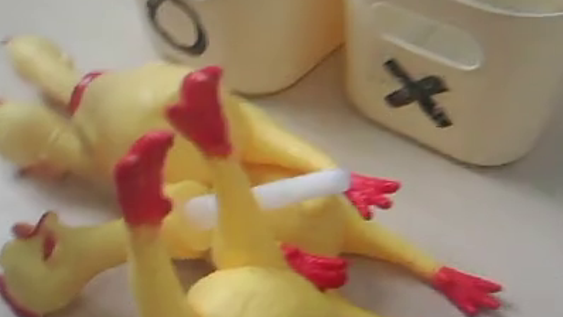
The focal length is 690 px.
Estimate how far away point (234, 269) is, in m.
0.312
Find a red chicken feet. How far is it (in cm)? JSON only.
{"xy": [470, 292], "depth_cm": 43.5}
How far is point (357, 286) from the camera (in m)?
0.451
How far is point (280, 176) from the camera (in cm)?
41.2
